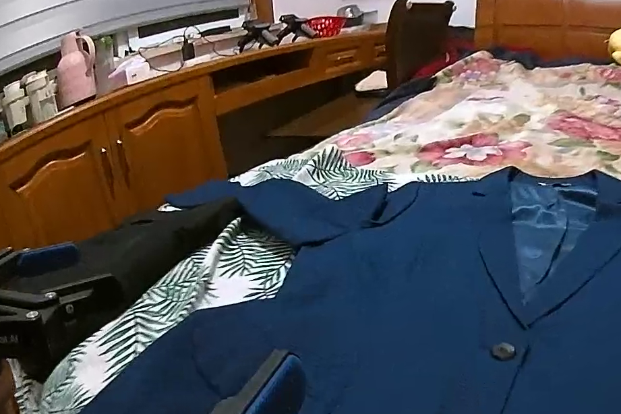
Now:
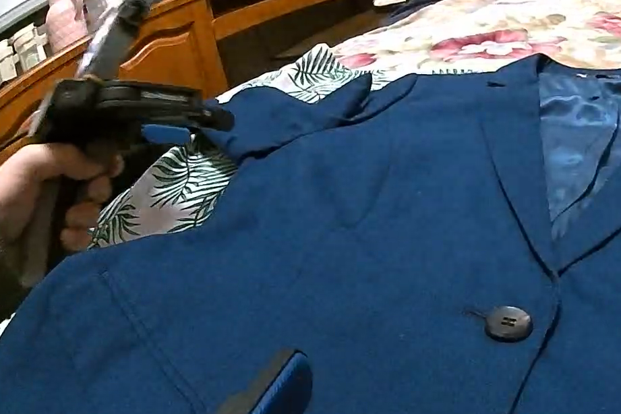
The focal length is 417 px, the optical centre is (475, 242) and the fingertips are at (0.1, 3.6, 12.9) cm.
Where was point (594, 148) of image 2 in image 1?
[550, 245]
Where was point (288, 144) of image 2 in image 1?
[336, 238]
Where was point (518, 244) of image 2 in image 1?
[500, 307]
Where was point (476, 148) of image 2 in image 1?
[471, 247]
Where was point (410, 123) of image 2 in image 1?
[424, 227]
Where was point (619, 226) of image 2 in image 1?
[568, 296]
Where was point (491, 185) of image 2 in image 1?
[483, 272]
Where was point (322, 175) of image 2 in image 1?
[363, 262]
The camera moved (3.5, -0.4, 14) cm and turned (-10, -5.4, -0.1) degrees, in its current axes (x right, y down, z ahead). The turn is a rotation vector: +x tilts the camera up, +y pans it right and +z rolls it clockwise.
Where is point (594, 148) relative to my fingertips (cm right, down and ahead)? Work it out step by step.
In image 1: (550, 245)
Lens distortion: too large to triangulate
Estimated depth ≈ 29.2 cm
Right of the camera ≈ 8.7 cm
Down from the camera ≈ -6.9 cm
From the fingertips = (right, down, depth) - fingertips = (8.7, -6.9, 29.2) - (0.1, 3.6, 12.9) = (8.6, -10.5, 16.3) cm
If I closed now, would that point be between the fingertips? no
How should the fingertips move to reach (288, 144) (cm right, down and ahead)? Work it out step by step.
In image 1: (336, 238)
Lens distortion: too large to triangulate
Estimated depth ≈ 28.8 cm
Right of the camera ≈ -14.2 cm
Down from the camera ≈ -7.4 cm
From the fingertips = (right, down, depth) - fingertips = (-14.2, -7.4, 28.8) - (0.1, 3.6, 12.9) = (-14.3, -11.0, 15.9) cm
If I closed now, would that point be between the fingertips? no
